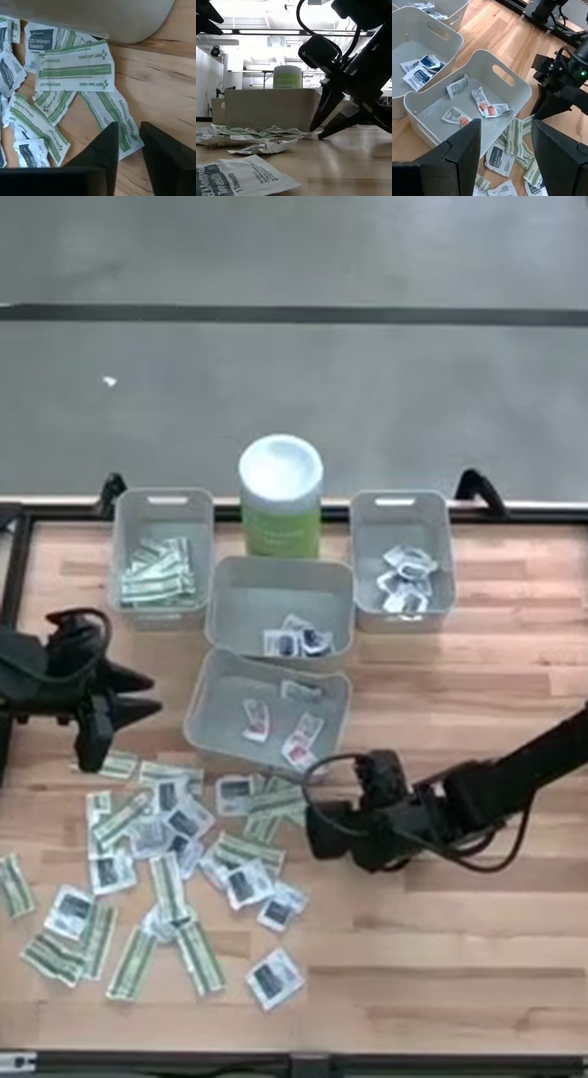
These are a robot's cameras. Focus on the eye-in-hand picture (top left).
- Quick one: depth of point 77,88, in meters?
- The camera is 0.140m from point 77,88.
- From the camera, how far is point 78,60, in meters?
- It's about 0.137m away.
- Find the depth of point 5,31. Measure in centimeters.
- The depth is 21.7cm.
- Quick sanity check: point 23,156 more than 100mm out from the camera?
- yes
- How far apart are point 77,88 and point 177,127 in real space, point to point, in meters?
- Straight line: 0.079m.
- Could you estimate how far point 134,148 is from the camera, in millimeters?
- About 111mm.
